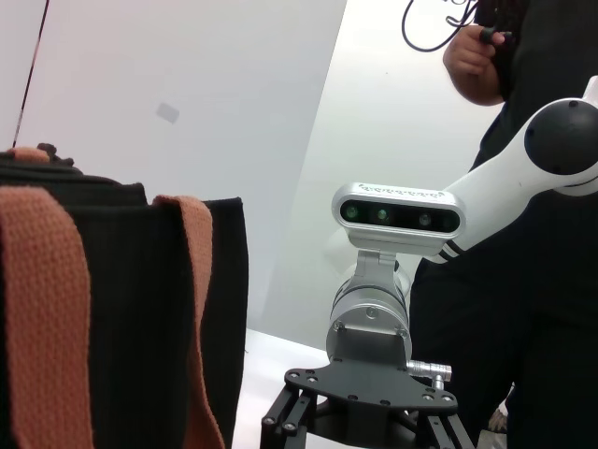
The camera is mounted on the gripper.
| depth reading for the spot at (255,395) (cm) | 65.4 |
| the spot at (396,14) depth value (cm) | 144.9 |
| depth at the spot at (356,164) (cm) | 150.5 |
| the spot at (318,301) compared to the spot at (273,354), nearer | spot at (273,354) |
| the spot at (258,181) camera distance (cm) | 82.5 |
